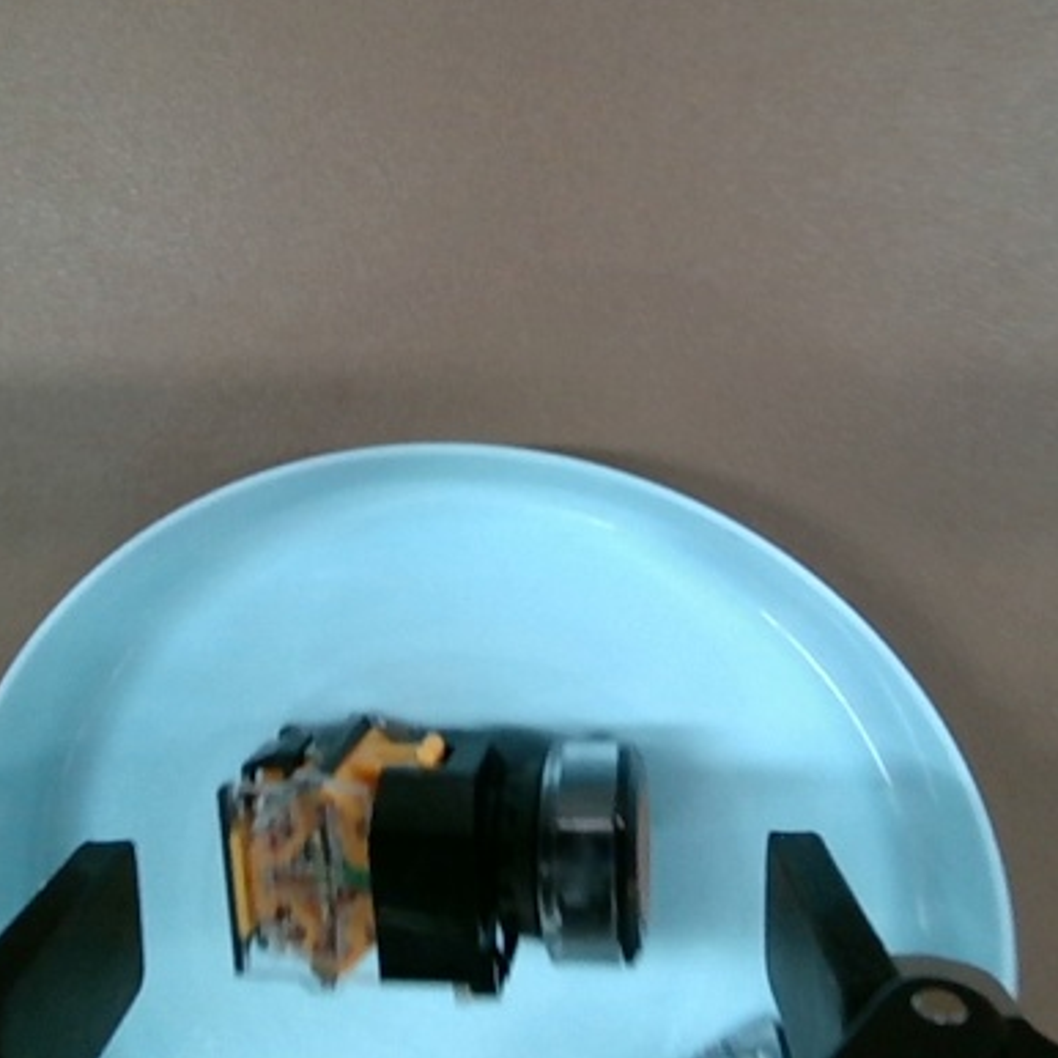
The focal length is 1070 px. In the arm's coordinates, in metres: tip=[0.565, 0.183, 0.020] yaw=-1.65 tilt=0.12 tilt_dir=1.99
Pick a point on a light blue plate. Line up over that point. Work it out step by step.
Light blue plate: pixel (437, 582)
Spot straight below the gripper: (459, 857)
Error right in the image ≈ -0.008 m
Error up in the image ≈ 0.035 m
Image right, in the arm's axes = (cos(yaw), sin(yaw)) = (cos(-1.65), sin(-1.65)) = (-0.079, -0.997)
Image up, in the arm's axes = (-sin(yaw), cos(yaw)) = (0.997, -0.079)
Move = error right * image right + error up * image up = -0.008 * (-0.079, -0.997) + 0.035 * (0.997, -0.079) = (0.036, 0.005) m
Goal = tip + move = (0.565, 0.183) + (0.036, 0.005) = (0.601, 0.188) m
Distance to move = sqrt(0.036^2 + 0.005^2) = 0.036 m
Already lined up (within 0.02 m)? 0.036 >= 0.02, so no
